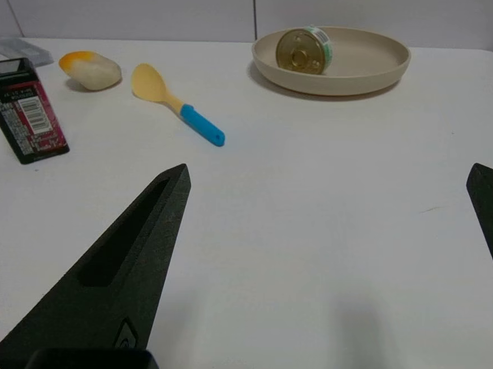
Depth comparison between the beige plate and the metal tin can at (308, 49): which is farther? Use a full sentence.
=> Of the pair the beige plate and the metal tin can at (308, 49), the one farther out is the beige plate.
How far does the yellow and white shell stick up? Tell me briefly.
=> The yellow and white shell stands 1.5 in high.
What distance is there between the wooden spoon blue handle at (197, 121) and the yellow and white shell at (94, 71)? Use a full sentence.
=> Taking depth into account, the wooden spoon blue handle at (197, 121) and the yellow and white shell at (94, 71) are 6.3 in apart.
